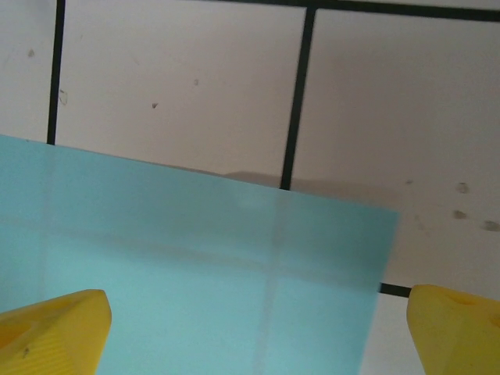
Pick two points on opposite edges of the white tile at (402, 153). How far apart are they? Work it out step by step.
True size ≈ 9.5 cm
Edge pixels: (392, 283), (413, 18)
Size in pixels = sqrt((413 - 392)^2 + (283 - 18)^2) = 266 px
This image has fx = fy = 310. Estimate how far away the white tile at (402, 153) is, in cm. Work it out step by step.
Distance from the camera = focal length * true size / size in pixels = 310 * 9.5 / 266 = 11.1 cm
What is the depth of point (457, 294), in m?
0.082
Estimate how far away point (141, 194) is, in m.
0.125
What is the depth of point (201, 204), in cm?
12.2
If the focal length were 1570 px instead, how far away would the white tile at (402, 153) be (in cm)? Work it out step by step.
Distance from the camera = focal length * true size / size in pixels = 1570 * 9.5 / 266 = 56.1 cm
